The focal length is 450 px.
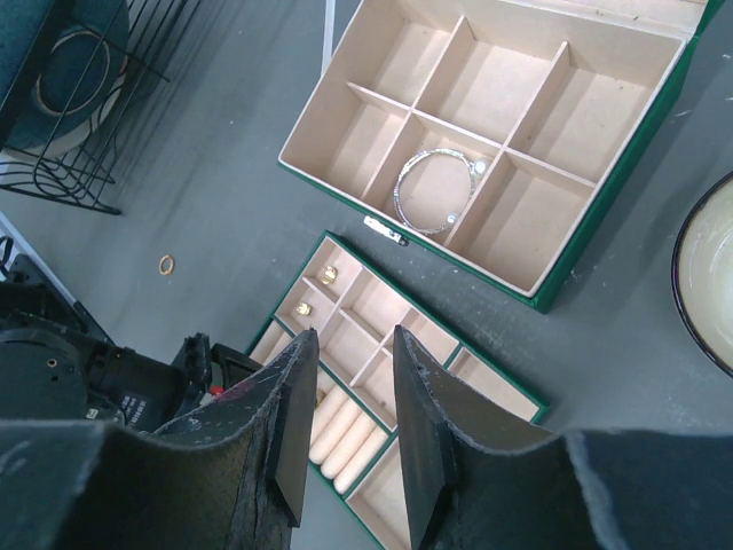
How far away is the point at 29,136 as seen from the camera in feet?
1.463

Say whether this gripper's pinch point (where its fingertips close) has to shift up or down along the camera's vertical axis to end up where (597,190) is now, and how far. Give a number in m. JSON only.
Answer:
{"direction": "up", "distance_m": 0.069}

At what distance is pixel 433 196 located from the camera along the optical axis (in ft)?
1.163

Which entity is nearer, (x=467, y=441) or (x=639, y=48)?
(x=467, y=441)

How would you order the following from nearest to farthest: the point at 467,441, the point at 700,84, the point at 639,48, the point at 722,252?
the point at 467,441, the point at 722,252, the point at 639,48, the point at 700,84

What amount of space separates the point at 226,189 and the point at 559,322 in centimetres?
34.6

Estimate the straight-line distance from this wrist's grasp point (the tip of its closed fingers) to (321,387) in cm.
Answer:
22.6

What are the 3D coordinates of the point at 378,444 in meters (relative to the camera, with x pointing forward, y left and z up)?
(0.331, -0.009, -0.122)

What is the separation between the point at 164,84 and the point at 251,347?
14.09 inches

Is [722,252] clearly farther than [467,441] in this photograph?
Yes

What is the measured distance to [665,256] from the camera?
0.283 meters

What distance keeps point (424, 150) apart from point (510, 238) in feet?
0.332

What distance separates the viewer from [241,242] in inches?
17.66

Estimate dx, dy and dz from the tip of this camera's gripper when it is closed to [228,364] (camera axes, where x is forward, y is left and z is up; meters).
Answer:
(0.167, 0.093, -0.041)

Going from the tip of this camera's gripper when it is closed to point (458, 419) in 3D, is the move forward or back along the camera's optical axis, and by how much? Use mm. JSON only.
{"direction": "back", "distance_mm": 71}

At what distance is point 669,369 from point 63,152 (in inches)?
25.50

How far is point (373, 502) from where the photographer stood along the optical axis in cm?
33.8

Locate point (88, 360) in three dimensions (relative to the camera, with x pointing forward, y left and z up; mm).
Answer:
(269, 168, -49)

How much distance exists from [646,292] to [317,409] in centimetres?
25.0

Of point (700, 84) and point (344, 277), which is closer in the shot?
point (700, 84)

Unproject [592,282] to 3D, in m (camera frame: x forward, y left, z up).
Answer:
(0.300, -0.152, -0.002)

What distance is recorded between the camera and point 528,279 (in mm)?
314

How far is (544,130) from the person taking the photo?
323 mm

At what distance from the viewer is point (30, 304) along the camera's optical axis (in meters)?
0.554

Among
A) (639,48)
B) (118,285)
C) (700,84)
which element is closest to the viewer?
(639,48)

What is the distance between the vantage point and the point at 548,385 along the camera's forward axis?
30.3 cm

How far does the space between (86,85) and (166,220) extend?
0.522ft
